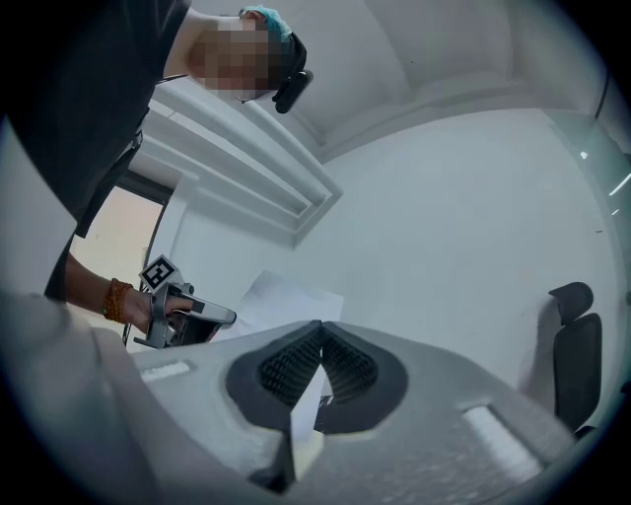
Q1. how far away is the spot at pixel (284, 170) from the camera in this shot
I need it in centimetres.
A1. roughly 102.8 cm

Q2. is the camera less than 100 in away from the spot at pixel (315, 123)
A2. yep

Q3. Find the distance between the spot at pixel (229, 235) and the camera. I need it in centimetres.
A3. roughly 101.7 cm

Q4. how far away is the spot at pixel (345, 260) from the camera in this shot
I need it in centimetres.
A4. roughly 104.9 cm

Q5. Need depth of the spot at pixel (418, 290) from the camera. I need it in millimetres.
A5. roughly 703 mm

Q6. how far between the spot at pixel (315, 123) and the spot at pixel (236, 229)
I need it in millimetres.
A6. roughly 1770 mm

